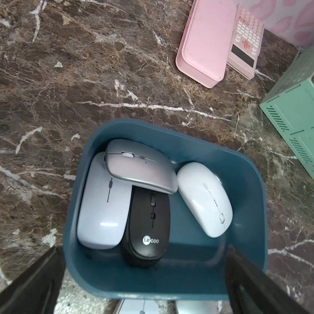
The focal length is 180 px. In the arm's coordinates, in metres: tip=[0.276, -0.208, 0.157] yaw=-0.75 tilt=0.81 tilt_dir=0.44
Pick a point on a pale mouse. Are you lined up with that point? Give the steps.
Pale mouse: pixel (101, 206)
Where the gripper would land if it went straight down: (106, 231)
Gap right in the picture ≈ -0.007 m
Gap up in the picture ≈ 0.025 m
Picture right, in the arm's axes = (cos(yaw), sin(yaw)) = (cos(-0.75), sin(-0.75)) = (0.732, -0.682)
Picture up, in the arm's axes = (-sin(yaw), cos(yaw)) = (0.682, 0.732)
Move = gap right * picture right + gap up * picture up = -0.007 * (0.732, -0.682) + 0.025 * (0.682, 0.732) = (0.012, 0.023) m
New position = tip + move = (0.276, -0.208) + (0.012, 0.023) = (0.288, -0.185) m
Distance to move = sqrt(0.012^2 + 0.023^2) = 0.026 m
Lined up (within 0.02 m)? 0.026 >= 0.02, so no
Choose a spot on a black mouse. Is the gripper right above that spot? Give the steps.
Black mouse: pixel (147, 226)
Where the gripper would land if it went straight down: (106, 231)
Gap right in the picture ≈ 0.048 m
Gap up in the picture ≈ 0.003 m
Picture right, in the arm's axes = (cos(yaw), sin(yaw)) = (cos(-0.75), sin(-0.75)) = (0.732, -0.682)
Picture up, in the arm's axes = (-sin(yaw), cos(yaw)) = (0.682, 0.732)
Move = gap right * picture right + gap up * picture up = 0.048 * (0.732, -0.682) + 0.003 * (0.682, 0.732) = (0.037, -0.031) m
New position = tip + move = (0.276, -0.208) + (0.037, -0.031) = (0.313, -0.239) m
Distance to move = sqrt(0.037^2 + (-0.031)^2) = 0.048 m
Lined up (within 0.02 m)? 0.048 >= 0.02, so no
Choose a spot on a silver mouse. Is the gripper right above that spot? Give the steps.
Silver mouse: pixel (139, 168)
Where the gripper would land if it went straight down: (106, 231)
Gap right in the picture ≈ 0.033 m
Gap up in the picture ≈ 0.066 m
Picture right, in the arm's axes = (cos(yaw), sin(yaw)) = (cos(-0.75), sin(-0.75)) = (0.732, -0.682)
Picture up, in the arm's axes = (-sin(yaw), cos(yaw)) = (0.682, 0.732)
Move = gap right * picture right + gap up * picture up = 0.033 * (0.732, -0.682) + 0.066 * (0.682, 0.732) = (0.069, 0.026) m
New position = tip + move = (0.276, -0.208) + (0.069, 0.026) = (0.345, -0.182) m
Distance to move = sqrt(0.069^2 + 0.026^2) = 0.074 m
Lined up (within 0.02 m)? 0.074 >= 0.02, so no
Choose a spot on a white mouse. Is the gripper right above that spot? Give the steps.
White mouse: pixel (204, 198)
Where the gripper would land if it went straight down: (106, 231)
Gap right in the picture ≈ 0.133 m
Gap up in the picture ≈ 0.035 m
Picture right, in the arm's axes = (cos(yaw), sin(yaw)) = (cos(-0.75), sin(-0.75)) = (0.732, -0.682)
Picture up, in the arm's axes = (-sin(yaw), cos(yaw)) = (0.682, 0.732)
Move = gap right * picture right + gap up * picture up = 0.133 * (0.732, -0.682) + 0.035 * (0.682, 0.732) = (0.121, -0.065) m
New position = tip + move = (0.276, -0.208) + (0.121, -0.065) = (0.397, -0.273) m
Distance to move = sqrt(0.121^2 + (-0.065)^2) = 0.137 m
Lined up (within 0.02 m)? 0.137 >= 0.02, so no
